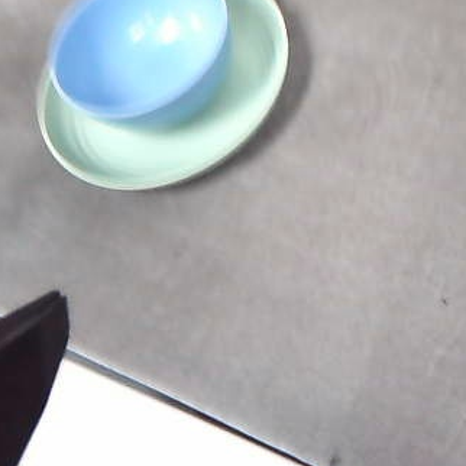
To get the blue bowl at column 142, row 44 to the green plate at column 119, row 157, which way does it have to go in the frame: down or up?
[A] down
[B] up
[A]

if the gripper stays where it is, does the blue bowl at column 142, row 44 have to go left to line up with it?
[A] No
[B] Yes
[A]

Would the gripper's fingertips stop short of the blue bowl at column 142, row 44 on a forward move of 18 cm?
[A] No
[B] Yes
[B]

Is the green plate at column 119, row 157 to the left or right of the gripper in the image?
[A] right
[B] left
[B]

